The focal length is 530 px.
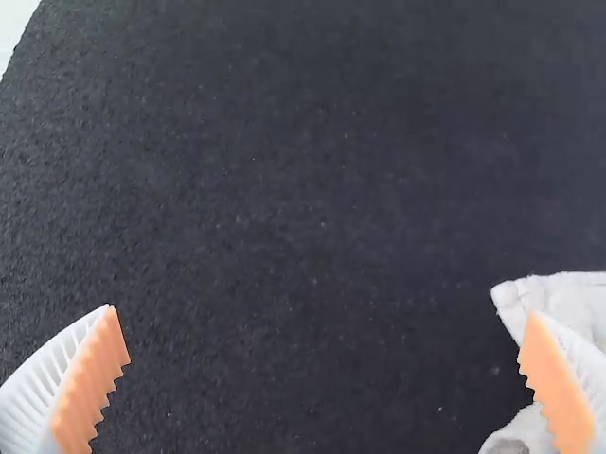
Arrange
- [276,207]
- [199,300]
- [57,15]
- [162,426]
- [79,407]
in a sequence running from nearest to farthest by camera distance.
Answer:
[79,407], [162,426], [199,300], [276,207], [57,15]

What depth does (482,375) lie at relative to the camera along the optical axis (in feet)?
0.763

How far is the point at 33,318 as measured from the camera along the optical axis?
0.206 m

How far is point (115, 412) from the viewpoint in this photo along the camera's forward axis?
0.639 feet

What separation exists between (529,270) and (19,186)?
0.282 m

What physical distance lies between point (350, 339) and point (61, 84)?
229mm

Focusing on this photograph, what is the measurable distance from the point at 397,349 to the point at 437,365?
2.1 cm

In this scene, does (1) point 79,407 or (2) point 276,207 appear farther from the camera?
(2) point 276,207

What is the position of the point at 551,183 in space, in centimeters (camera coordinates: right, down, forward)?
(14.1, -3.4, 30.0)

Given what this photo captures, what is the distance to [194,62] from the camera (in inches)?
11.63

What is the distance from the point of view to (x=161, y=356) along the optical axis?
211mm

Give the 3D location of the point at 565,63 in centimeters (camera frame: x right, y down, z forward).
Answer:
(20.1, -14.5, 37.3)

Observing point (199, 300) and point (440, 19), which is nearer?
point (199, 300)

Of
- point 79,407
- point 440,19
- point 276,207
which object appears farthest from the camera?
point 440,19

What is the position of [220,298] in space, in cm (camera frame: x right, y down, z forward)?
(-4.8, 2.8, 22.9)

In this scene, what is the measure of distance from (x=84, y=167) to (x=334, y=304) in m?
0.148

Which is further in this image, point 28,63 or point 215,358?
point 28,63

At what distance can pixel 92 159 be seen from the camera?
0.251 m

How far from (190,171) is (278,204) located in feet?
0.160

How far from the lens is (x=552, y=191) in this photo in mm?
297

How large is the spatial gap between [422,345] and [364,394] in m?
0.037

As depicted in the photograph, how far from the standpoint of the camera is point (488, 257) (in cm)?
26.4

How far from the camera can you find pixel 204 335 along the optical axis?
0.721ft
